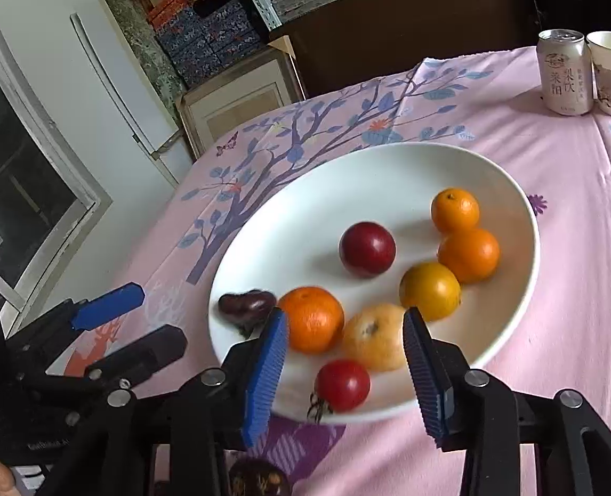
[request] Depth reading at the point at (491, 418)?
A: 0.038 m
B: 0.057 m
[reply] B
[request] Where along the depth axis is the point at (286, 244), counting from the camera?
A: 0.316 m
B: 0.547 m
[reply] A
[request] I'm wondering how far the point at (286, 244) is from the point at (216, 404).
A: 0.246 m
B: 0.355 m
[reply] A
